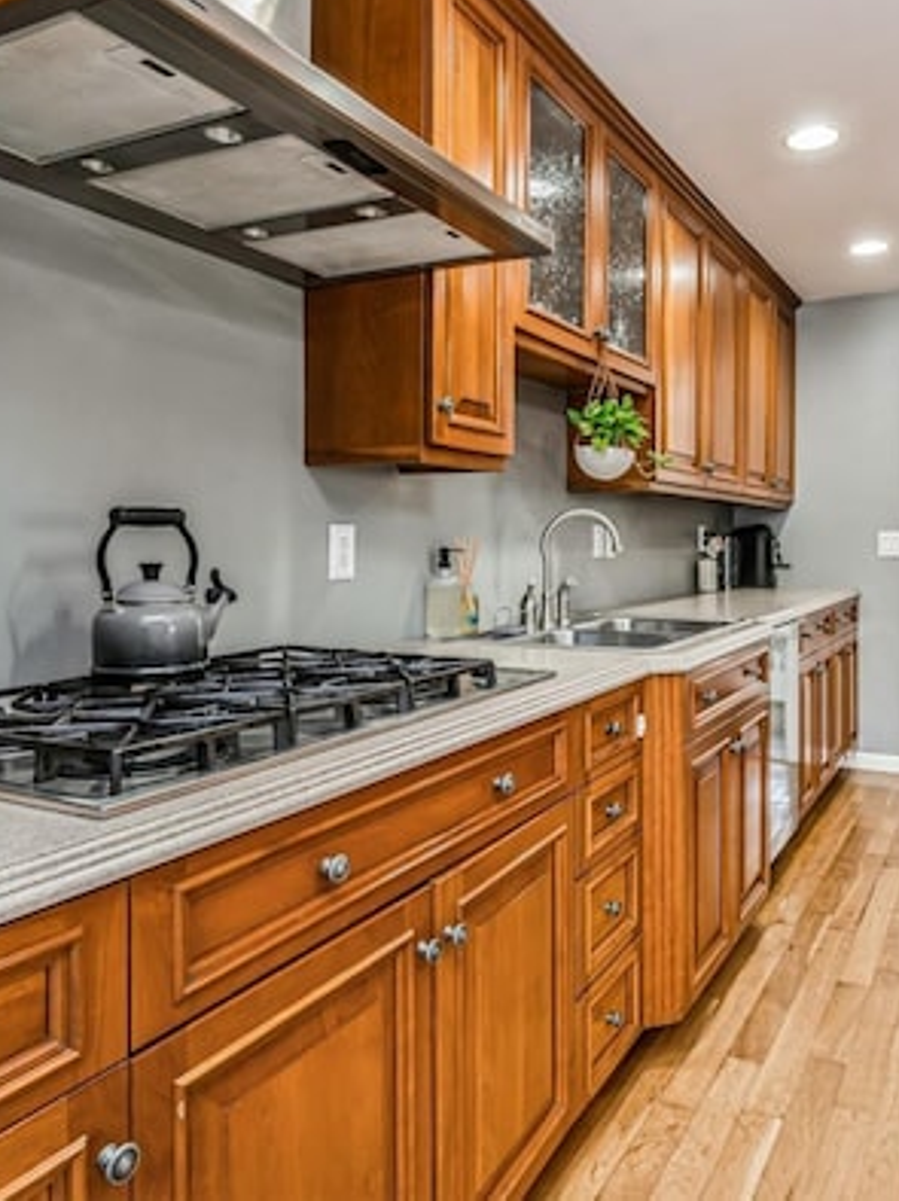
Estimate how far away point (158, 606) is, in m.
1.428
